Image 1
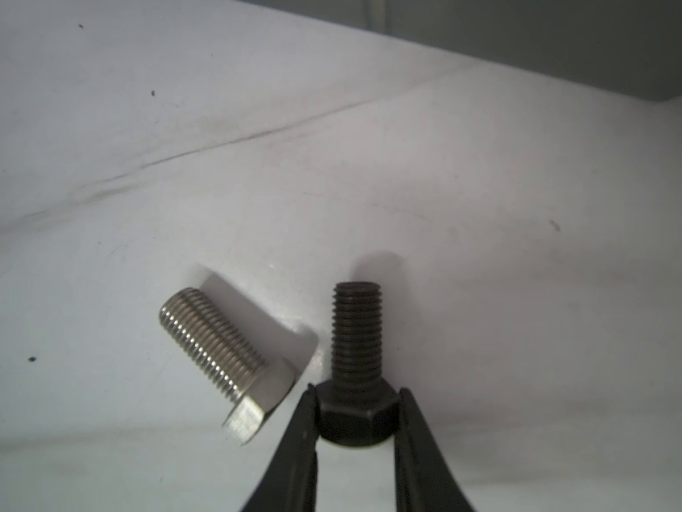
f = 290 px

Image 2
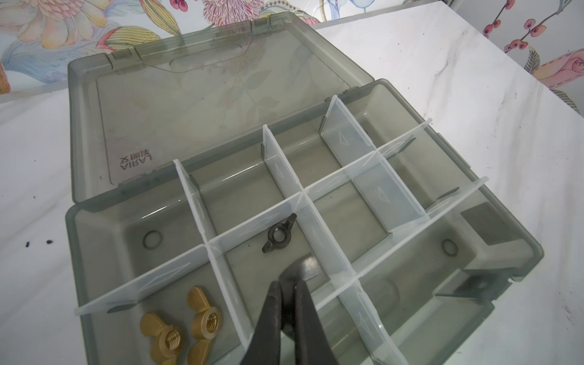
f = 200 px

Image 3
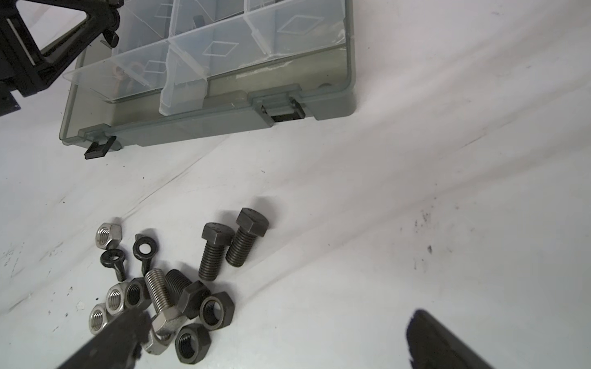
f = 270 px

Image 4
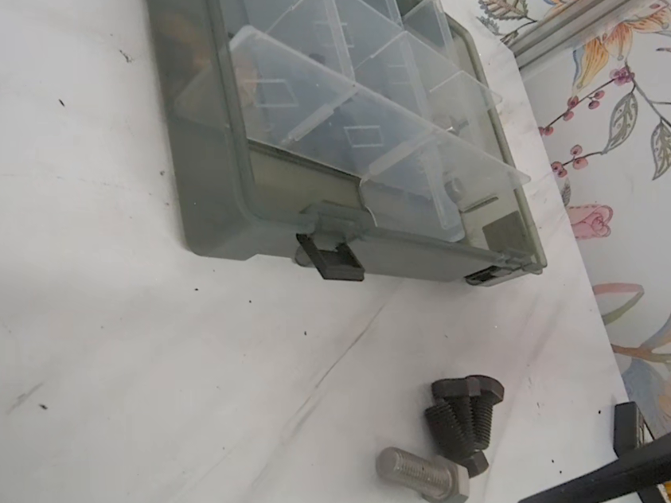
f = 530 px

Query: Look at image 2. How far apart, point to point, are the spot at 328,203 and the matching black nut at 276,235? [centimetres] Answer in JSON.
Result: {"answer_cm": 5.9}
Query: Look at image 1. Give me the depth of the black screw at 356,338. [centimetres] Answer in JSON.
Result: {"answer_cm": 8.2}
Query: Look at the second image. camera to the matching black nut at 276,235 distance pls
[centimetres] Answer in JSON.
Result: {"answer_cm": 18.7}
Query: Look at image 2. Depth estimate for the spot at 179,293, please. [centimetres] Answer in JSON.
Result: {"answer_cm": 16.2}
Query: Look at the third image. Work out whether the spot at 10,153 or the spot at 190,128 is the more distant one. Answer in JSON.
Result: {"answer": "spot at 10,153"}
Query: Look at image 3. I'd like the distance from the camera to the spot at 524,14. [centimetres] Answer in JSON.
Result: {"answer_cm": 18.9}
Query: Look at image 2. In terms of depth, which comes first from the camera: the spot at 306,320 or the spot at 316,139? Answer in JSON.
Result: {"answer": "spot at 306,320"}
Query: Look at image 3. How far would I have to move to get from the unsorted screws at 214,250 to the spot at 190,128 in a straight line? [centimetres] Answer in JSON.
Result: {"answer_cm": 9.9}
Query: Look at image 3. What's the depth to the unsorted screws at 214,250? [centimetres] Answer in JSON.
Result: {"answer_cm": 21.4}
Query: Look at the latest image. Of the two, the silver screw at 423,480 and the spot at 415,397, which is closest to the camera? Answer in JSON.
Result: {"answer": "silver screw at 423,480"}
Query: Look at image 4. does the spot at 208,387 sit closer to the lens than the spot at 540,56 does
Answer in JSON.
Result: {"answer": true}
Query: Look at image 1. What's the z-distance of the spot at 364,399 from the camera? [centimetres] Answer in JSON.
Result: {"answer_cm": 8.0}
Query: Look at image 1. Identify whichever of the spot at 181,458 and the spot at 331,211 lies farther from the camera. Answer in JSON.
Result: {"answer": "spot at 181,458"}
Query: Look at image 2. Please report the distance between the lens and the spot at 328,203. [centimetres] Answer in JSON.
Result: {"answer_cm": 20.6}
